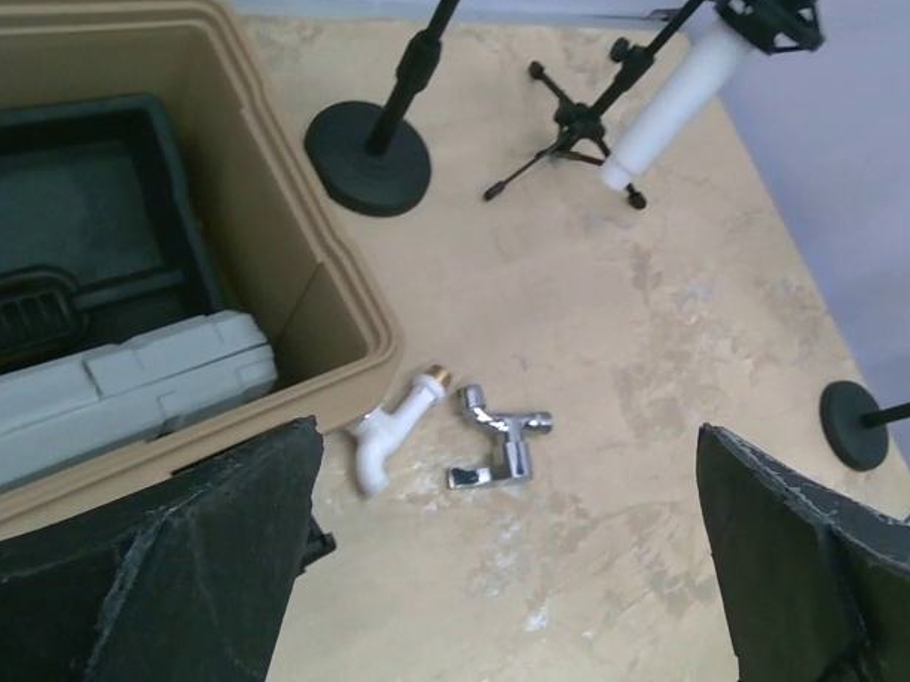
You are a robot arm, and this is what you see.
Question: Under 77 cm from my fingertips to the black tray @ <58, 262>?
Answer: yes

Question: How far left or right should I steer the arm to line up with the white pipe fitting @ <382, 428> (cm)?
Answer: Probably 10.7 cm to the left.

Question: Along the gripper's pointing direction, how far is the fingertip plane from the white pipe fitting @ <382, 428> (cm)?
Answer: Roughly 17.2 cm.

